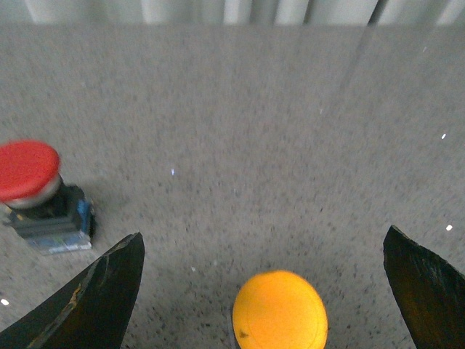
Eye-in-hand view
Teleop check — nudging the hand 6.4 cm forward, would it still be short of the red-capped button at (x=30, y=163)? no
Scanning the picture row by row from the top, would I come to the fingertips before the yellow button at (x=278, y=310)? Yes.
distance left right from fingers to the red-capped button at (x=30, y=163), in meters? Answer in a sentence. The lateral move that lines the hand up with the red-capped button at (x=30, y=163) is 0.108 m to the left.
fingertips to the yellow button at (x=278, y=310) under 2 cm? no
